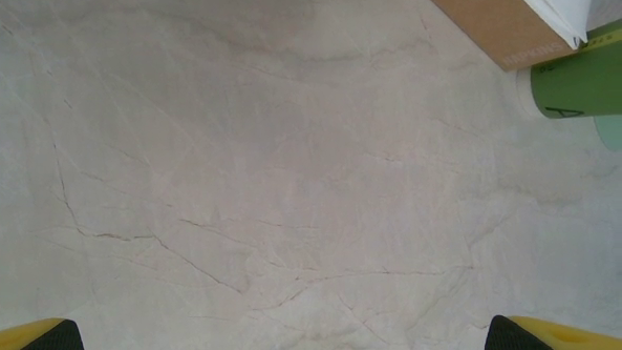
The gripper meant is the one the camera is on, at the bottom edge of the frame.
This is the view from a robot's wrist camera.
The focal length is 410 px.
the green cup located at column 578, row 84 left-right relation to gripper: Right
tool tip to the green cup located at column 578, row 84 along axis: 27.2 cm
